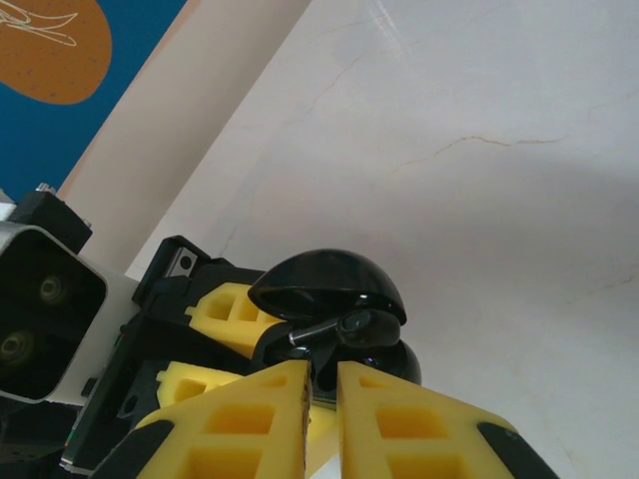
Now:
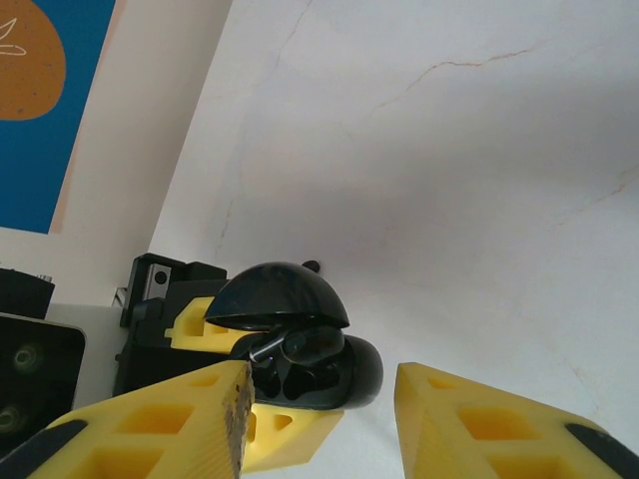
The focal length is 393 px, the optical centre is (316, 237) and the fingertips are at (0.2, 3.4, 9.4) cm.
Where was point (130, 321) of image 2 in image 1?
[147, 295]
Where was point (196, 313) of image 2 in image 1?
[222, 298]
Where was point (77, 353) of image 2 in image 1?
[92, 308]
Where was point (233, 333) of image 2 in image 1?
[261, 322]
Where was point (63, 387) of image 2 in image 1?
[63, 344]
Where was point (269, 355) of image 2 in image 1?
[307, 343]
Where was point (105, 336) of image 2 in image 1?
[116, 304]
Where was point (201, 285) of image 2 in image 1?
[234, 272]
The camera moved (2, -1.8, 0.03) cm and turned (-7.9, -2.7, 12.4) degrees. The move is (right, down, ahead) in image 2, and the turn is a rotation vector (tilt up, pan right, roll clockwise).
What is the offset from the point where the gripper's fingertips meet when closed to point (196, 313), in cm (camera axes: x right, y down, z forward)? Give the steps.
Same point in image 1: (222, 298)
Lens distortion: small
With the camera's turn undone = (222, 298) rotated by (7.9, 2.7, -12.4) degrees = (252, 260)
Disparity in x = 252 - 196 = 56 px
Pixels from centre = 252 - 316 = -64 px
Depth = (focal length * move right - pixels from centre * move ahead) / disparity = (393 * 2 - (-64) * 0.03) / 56 = (786 - (-1.92)) / 56 = 787.92 / 56 = 14.1 cm
Right of the camera = (x - centre x) * depth / focal length = (196 - 316) * 14.1 / 393 = -4.3 cm
Down from the camera = (y - centre y) * depth / focal length = (313 - 237) * 14.1 / 393 = 2.7 cm
Offset = (right, down, depth) - fingertips = (-4.3, 2.7, 14.1) - (0.2, 3.4, 9.4) = (-4.5, -0.7, 4.7) cm
If I closed now, would that point be between the fingertips? no
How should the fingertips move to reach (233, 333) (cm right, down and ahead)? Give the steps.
Same point in image 1: (261, 322)
Lens distortion: small
With the camera's turn undone = (261, 322) rotated by (7.9, 2.7, -12.4) degrees = (294, 274)
Disparity in x = 294 - 233 = 61 px
Pixels from centre = 294 - 316 = -22 px
Depth = (focal length * move right - pixels from centre * move ahead) / disparity = (393 * 2 - (-22) * 0.03) / 61 = (786 - (-0.66)) / 61 = 786.66 / 61 = 12.9 cm
Right of the camera = (x - centre x) * depth / focal length = (233 - 316) * 12.9 / 393 = -2.7 cm
Down from the camera = (y - centre y) * depth / focal length = (333 - 237) * 12.9 / 393 = 3.2 cm
Offset = (right, down, depth) - fingertips = (-2.7, 3.2, 12.9) - (0.2, 3.4, 9.4) = (-2.9, -0.2, 3.5) cm
If I closed now, would that point be between the fingertips? no
